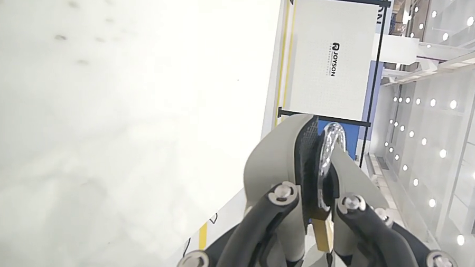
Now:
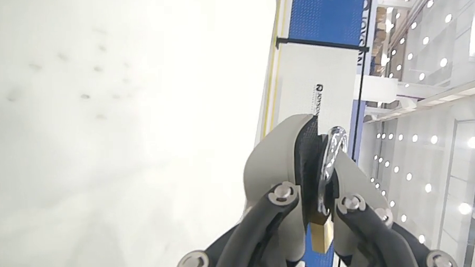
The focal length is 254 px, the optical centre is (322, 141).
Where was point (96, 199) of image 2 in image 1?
[86, 156]
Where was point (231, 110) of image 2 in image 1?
[237, 64]
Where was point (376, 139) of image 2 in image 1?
[393, 102]
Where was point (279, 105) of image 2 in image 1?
[293, 64]
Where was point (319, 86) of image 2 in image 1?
[335, 44]
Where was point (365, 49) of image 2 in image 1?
[386, 4]
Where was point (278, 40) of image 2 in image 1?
out of view
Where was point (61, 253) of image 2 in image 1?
[50, 212]
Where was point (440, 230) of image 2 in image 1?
[452, 196]
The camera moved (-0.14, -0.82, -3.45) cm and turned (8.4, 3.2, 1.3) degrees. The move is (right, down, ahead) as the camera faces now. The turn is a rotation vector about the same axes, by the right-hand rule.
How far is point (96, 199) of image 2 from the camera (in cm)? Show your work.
Same point in image 1: (86, 156)
Lens distortion: too large to triangulate
Depth by eye ≈ 21.9 cm
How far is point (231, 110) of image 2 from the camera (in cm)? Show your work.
Same point in image 1: (237, 64)
Lens distortion: small
With the camera's turn undone = (237, 64) rotated by (-8.4, -3.2, -1.3) degrees = (223, 104)
Shift in x = 223 − 231 = -8 px, too small to triangulate
Depth by eye ≈ 48.8 cm
